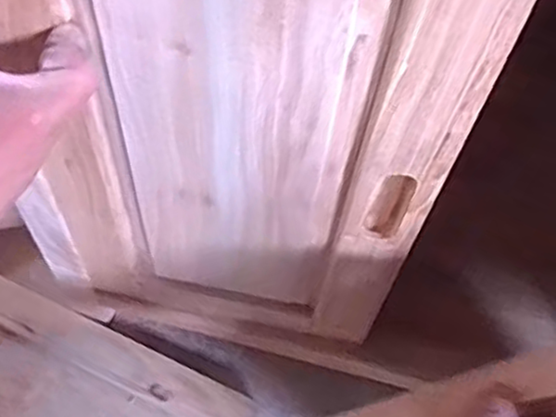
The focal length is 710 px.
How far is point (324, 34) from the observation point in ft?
0.98

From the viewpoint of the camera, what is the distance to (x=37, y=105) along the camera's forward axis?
11.94 inches

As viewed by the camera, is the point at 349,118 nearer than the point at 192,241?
Yes

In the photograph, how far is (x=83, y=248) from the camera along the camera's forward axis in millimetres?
564

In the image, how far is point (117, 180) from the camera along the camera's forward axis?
1.493 ft

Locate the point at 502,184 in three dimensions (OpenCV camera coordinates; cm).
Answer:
(25.7, -2.9, 84.3)

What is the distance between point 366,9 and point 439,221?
0.64 m

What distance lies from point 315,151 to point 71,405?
432 millimetres

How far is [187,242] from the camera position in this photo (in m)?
0.51

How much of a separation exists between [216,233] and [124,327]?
0.904 ft

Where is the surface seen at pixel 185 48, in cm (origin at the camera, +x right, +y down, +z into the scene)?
(-4.3, -7.4, 32.2)

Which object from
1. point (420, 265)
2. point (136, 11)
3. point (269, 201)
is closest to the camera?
point (136, 11)

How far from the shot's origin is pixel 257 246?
0.50m

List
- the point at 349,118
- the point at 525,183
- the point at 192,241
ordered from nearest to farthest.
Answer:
1. the point at 349,118
2. the point at 192,241
3. the point at 525,183

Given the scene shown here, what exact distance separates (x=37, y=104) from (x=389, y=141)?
172 millimetres

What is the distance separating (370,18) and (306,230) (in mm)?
198

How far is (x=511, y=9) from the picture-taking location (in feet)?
0.89

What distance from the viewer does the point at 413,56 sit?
0.30 m

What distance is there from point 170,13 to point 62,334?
0.48 metres

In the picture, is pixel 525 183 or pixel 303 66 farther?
pixel 525 183

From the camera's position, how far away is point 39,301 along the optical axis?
710 mm

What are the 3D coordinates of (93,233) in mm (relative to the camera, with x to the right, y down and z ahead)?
(-143, 19, 538)
